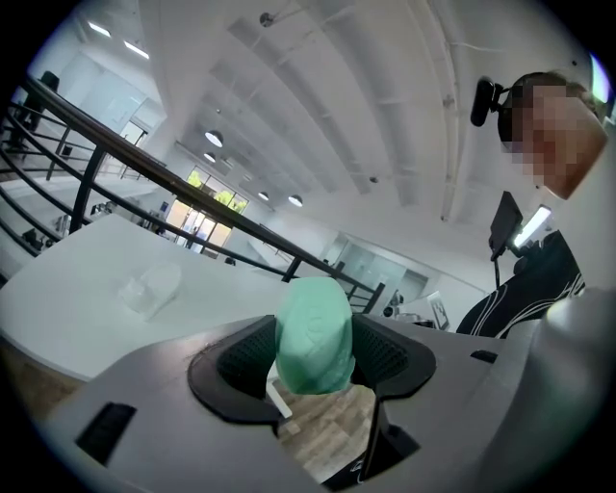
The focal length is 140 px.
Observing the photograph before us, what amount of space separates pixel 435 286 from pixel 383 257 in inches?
92.23

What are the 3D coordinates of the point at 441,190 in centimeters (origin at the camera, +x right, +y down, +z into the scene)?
(310.9, -132.5, 268.7)

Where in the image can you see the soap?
(315, 335)

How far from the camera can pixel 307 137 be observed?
3.859 m

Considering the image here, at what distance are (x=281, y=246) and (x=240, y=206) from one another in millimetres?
7656

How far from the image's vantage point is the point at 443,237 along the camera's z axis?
3081mm

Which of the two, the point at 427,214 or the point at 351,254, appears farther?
the point at 351,254

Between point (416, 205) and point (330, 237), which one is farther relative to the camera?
point (330, 237)

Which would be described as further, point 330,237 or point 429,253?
point 330,237

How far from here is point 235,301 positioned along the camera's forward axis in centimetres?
50.5

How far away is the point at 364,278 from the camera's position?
19.714 feet

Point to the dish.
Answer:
(148, 288)

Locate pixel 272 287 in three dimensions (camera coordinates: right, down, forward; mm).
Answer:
(-253, 276, 913)

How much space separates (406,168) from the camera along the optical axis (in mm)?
2926

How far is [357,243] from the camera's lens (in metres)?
6.480

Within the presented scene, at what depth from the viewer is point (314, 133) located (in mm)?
3596

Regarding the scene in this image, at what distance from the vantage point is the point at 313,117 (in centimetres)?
292.8

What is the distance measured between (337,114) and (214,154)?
5757mm

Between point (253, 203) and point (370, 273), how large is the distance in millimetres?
7006
